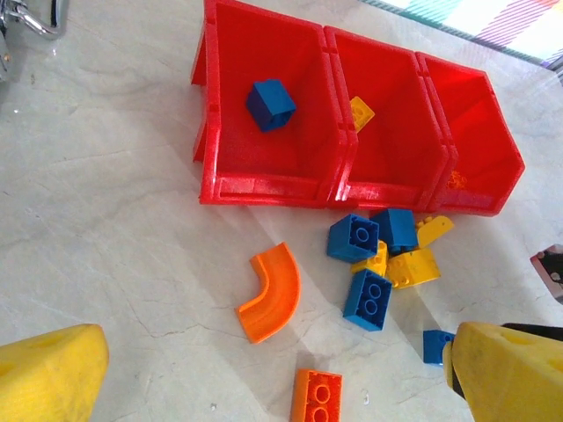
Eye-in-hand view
Looking at the picture, what's the actual width of the glossy blue four-stud brick near (x=270, y=105)? Reply in plain English.
About 4 cm across.
Distance from camera: which is greater, the curved orange lego or the glossy blue four-stud brick near (x=270, y=105)? Reply in plain English.
The glossy blue four-stud brick, it's more distant.
Camera-to-red plastic bin near (x=286, y=166) range? Reply in plain English.
36 cm, roughly.
